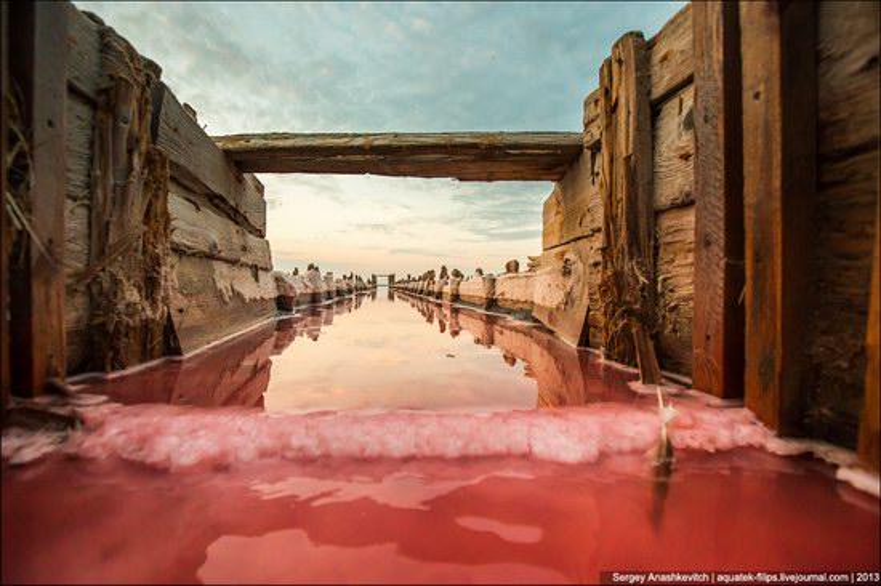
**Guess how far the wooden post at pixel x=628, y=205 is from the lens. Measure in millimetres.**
Around 1244 mm

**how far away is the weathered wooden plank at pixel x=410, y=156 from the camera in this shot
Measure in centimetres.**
Around 191.3 cm

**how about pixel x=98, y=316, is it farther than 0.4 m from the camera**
Yes

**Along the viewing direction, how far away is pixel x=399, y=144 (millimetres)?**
Around 1855 mm

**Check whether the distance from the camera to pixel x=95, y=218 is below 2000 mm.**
Yes

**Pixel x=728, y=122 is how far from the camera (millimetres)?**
Around 903 mm

